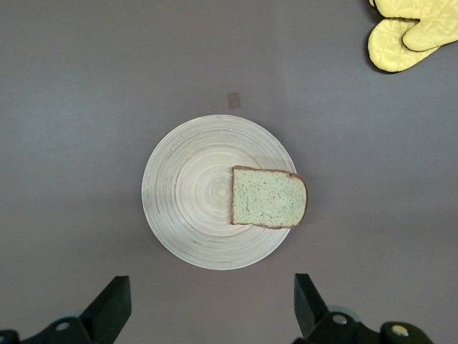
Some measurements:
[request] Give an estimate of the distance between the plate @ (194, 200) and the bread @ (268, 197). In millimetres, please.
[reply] 152 millimetres
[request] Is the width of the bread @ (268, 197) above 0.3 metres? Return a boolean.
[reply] False
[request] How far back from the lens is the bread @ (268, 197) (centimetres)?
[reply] 52.1 centimetres
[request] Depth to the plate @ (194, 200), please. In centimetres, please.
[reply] 56.4 centimetres
